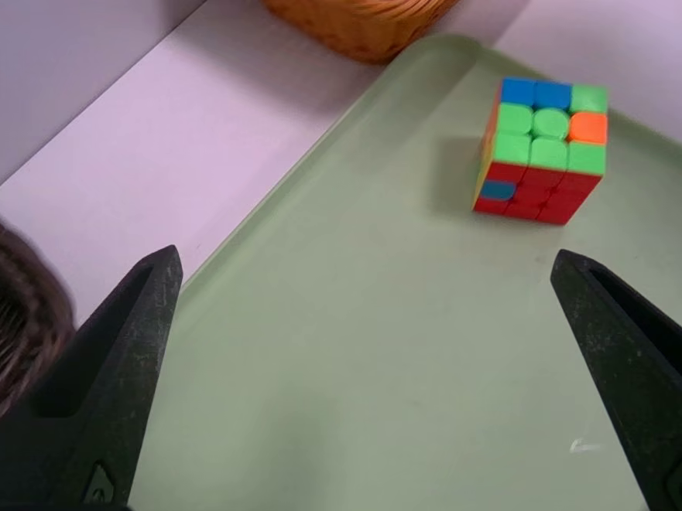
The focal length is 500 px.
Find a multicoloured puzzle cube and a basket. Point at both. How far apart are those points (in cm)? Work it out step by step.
Multicoloured puzzle cube: pixel (542, 168), depth ≈ 25.0 cm
Basket: pixel (367, 29), depth ≈ 30.6 cm
Gap in the image plane ≈ 12.9 cm
Depth gap = 30.6 - 25.0 = 5.6 cm
Straight-line distance = √(gap in the image plane² + depth gap²) = √(12.9² + 5.6²) = 14.1 cm
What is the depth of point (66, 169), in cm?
34.8
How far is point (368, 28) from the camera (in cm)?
30.1
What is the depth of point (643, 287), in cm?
28.0
